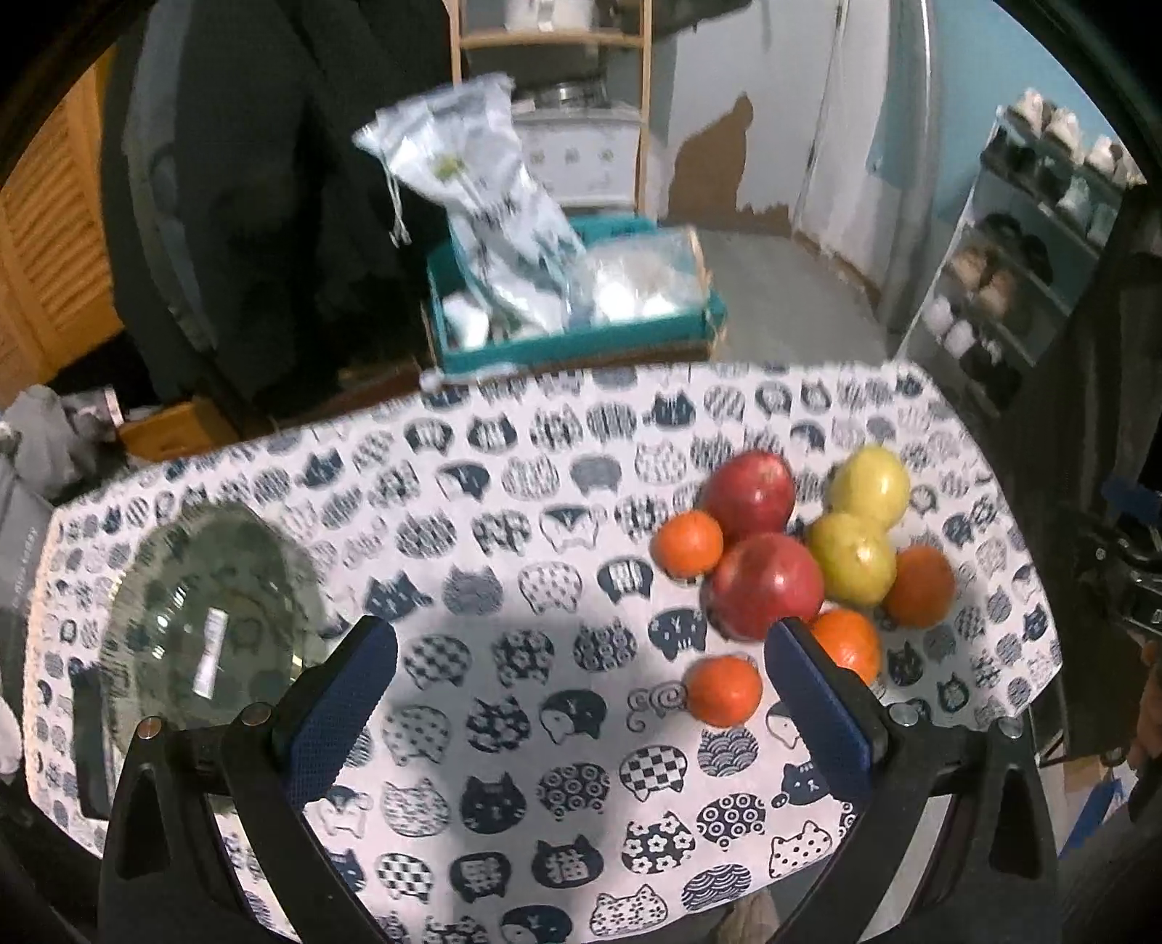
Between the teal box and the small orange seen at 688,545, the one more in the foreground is the small orange.
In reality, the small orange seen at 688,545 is 4.8 cm wide.
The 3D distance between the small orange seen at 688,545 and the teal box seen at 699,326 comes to 33.6 cm.
